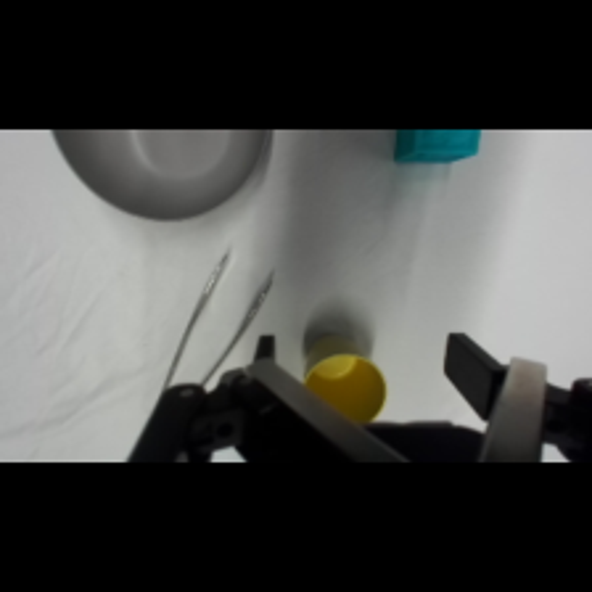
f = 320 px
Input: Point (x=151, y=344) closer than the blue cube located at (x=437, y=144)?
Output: nope
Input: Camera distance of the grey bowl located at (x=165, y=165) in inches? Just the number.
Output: 12
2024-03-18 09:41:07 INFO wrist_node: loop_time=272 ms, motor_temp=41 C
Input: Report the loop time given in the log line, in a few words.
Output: 272 ms
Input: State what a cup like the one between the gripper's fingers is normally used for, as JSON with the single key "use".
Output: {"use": "holding drinks"}
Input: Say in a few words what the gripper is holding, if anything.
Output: Nothing; its jaws are open
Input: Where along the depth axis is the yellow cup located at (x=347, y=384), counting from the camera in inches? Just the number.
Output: 14
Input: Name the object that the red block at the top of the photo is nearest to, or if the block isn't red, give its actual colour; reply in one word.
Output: Teal
